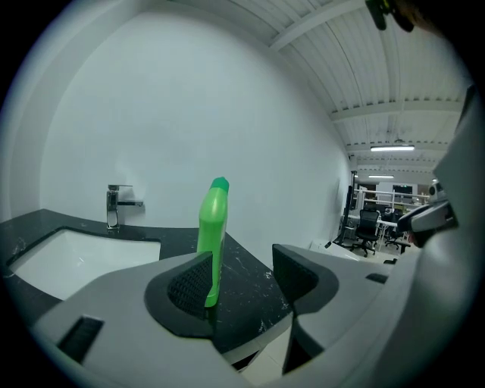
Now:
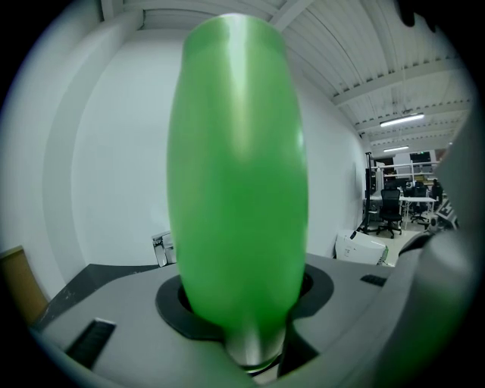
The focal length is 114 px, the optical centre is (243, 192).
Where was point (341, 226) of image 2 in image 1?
[316, 235]
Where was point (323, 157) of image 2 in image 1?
[310, 162]
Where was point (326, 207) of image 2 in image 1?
[305, 212]
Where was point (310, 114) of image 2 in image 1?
[305, 119]
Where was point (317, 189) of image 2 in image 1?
[299, 191]
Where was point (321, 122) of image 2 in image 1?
[314, 131]
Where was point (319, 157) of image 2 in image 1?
[306, 160]
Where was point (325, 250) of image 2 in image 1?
hidden
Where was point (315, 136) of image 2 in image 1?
[306, 140]
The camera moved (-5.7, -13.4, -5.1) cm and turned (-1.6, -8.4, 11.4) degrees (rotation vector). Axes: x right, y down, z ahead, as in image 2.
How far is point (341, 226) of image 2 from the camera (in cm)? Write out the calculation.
Same point in image 1: (316, 235)
Lens distortion: too large to triangulate
Depth ≈ 137.2 cm
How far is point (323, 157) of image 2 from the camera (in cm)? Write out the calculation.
Same point in image 1: (310, 162)
Lens distortion: too large to triangulate
Depth ≈ 107.2 cm
